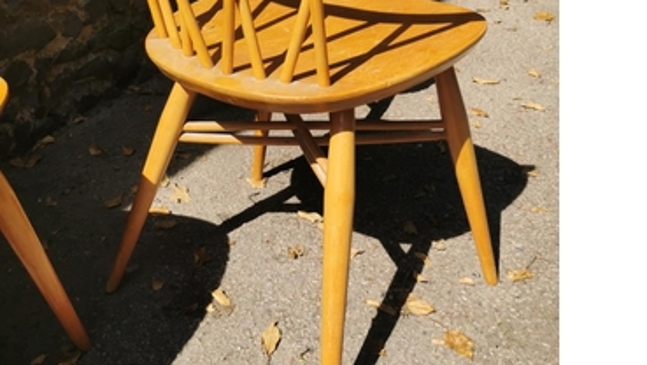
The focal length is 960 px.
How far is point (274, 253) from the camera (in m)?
1.37
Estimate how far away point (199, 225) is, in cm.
144.3
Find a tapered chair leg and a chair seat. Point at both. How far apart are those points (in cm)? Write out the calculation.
Tapered chair leg: at (334, 265), depth ≈ 103.5 cm
Chair seat: at (353, 48), depth ≈ 111.6 cm
Difference in the image plane ≈ 23.7 cm
Depth difference = 111.6 − 103.5 = 8.1 cm
Straight-line distance = √(difference in the image plane² + depth difference²) = √(23.7² + 8.1²) = 25.0 cm
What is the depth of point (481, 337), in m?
1.19
